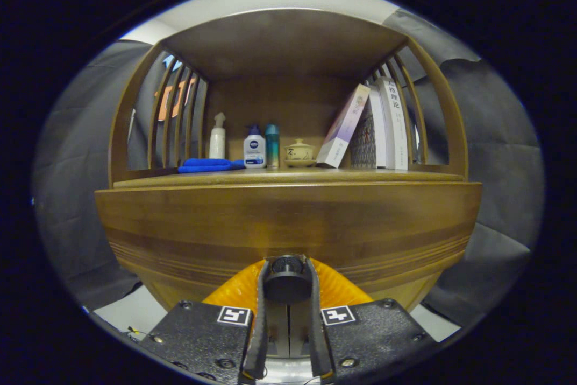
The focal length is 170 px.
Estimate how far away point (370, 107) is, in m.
0.33
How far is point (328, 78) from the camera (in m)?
0.45
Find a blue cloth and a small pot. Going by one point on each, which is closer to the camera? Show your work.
Blue cloth: pixel (196, 165), depth ≈ 35.4 cm
Small pot: pixel (298, 151), depth ≈ 41.8 cm
Depths: 35.4 < 41.8
Answer: blue cloth
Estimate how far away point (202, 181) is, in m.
0.16
